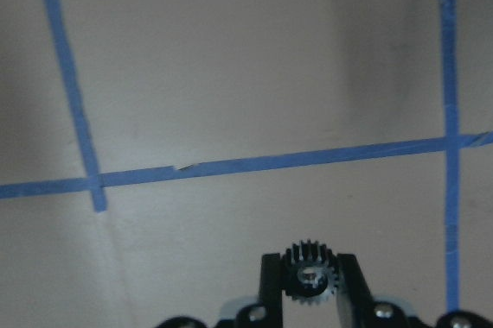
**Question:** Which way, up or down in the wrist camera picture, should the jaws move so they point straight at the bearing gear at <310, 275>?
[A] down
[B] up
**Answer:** B

